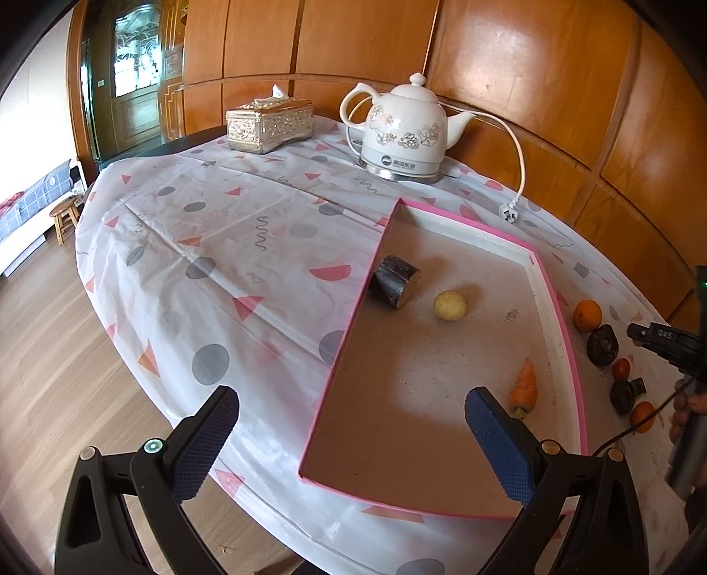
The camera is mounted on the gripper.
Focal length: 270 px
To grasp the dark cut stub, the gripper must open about 3.0 cm.
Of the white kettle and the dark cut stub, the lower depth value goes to the dark cut stub.
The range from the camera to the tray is 23.3 cm.
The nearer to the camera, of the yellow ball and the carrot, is the carrot.
